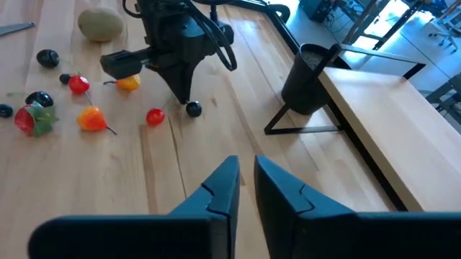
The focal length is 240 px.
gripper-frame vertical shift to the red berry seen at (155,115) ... 41 millimeters down
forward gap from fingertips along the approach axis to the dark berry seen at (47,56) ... 233 millimeters
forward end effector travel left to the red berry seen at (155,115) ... 209 millimeters
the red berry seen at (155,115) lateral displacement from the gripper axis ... 110 millimeters left
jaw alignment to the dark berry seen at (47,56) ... 257 millimeters left / 36 millimeters up
